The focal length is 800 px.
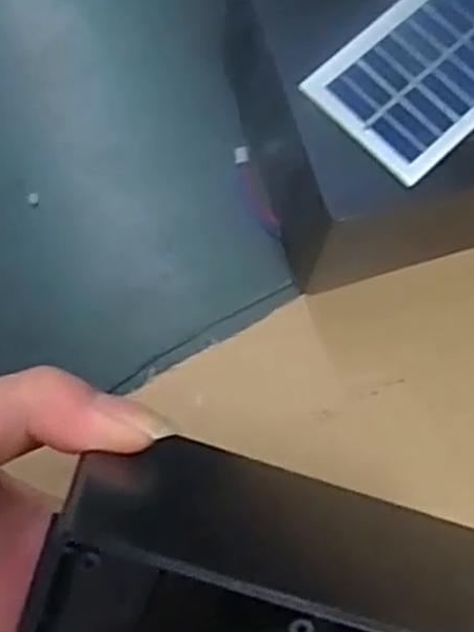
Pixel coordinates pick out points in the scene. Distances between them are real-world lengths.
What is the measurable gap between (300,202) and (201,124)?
0.179 ft

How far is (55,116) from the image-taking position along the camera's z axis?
345mm

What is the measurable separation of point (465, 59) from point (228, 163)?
108mm

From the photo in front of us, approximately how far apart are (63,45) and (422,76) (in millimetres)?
167

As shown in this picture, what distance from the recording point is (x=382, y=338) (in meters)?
0.34

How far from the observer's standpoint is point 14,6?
14.01 inches

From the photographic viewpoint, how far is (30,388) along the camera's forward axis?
202mm

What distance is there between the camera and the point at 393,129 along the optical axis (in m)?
0.26

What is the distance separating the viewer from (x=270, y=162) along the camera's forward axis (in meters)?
0.34

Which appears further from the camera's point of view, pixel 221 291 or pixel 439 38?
pixel 221 291

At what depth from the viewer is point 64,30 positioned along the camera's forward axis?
0.35 metres

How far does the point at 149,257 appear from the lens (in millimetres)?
333

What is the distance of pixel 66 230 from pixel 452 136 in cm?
16.0

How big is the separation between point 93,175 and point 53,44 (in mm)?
65

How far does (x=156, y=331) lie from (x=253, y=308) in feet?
0.13

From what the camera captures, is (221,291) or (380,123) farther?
(221,291)

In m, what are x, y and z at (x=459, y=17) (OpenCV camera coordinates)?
(0.077, -0.104, 0.276)

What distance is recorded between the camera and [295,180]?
33.5 centimetres

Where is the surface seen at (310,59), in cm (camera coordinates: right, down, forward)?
(2.5, -8.7, 26.9)

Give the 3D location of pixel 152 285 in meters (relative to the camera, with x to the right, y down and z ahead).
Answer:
(-0.035, -0.013, 0.331)

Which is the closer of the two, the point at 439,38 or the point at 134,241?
the point at 439,38
